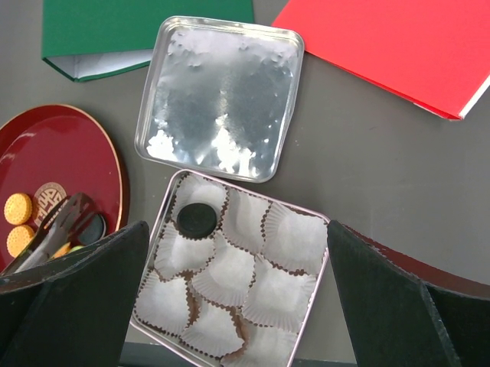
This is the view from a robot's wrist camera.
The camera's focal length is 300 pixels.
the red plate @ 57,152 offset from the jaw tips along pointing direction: 10.0 in
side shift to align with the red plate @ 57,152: left 11.2 in
